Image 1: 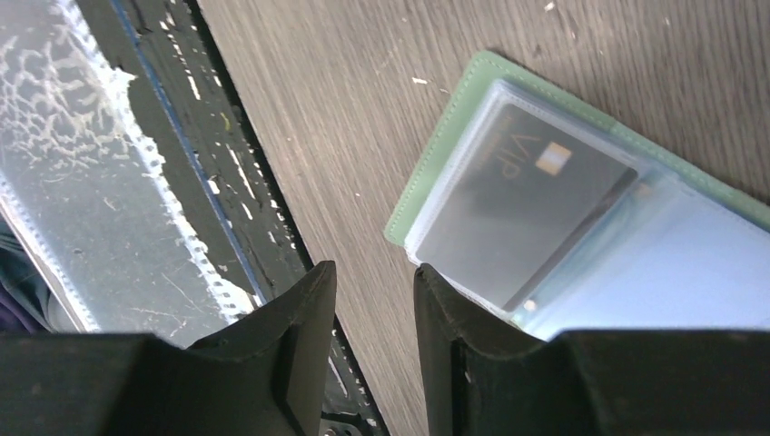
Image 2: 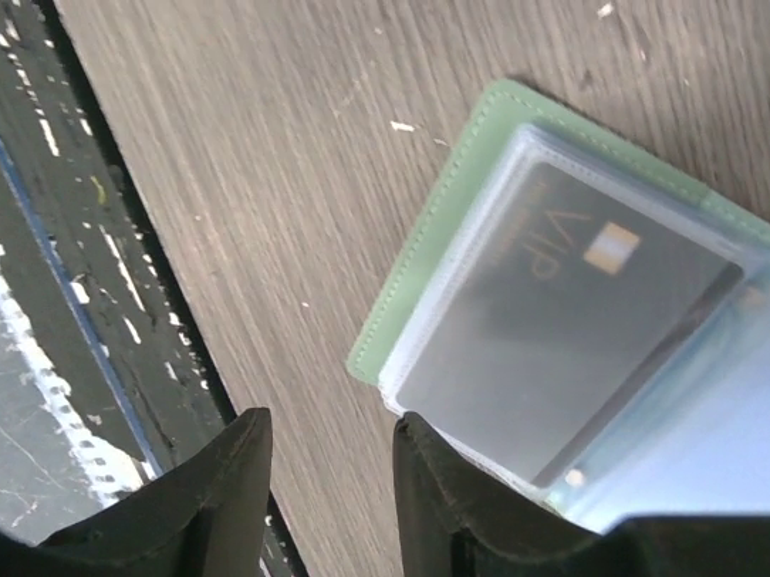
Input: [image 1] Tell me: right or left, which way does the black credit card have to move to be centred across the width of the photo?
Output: left
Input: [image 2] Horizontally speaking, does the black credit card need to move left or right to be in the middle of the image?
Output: left
